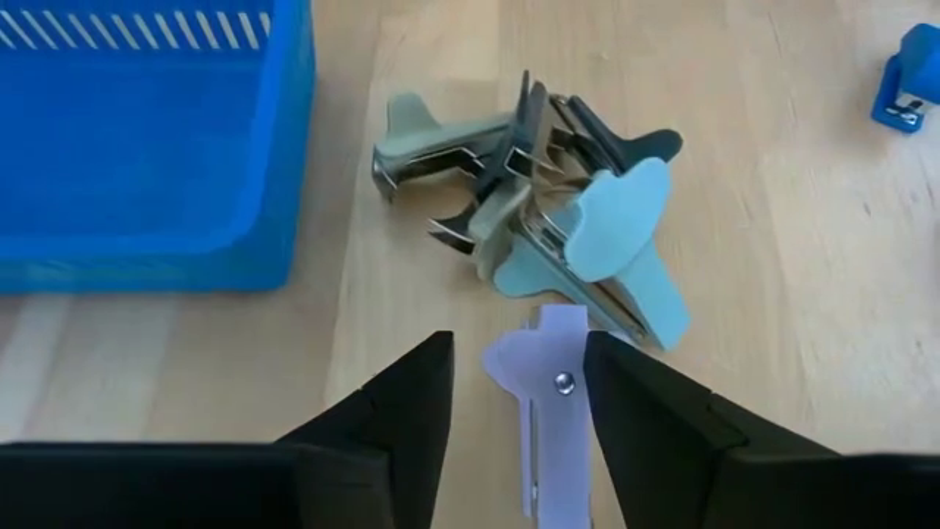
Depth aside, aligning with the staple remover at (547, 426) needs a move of 0.2 inches right and 0.5 inches down.
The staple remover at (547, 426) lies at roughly 4.1 inches from the camera.
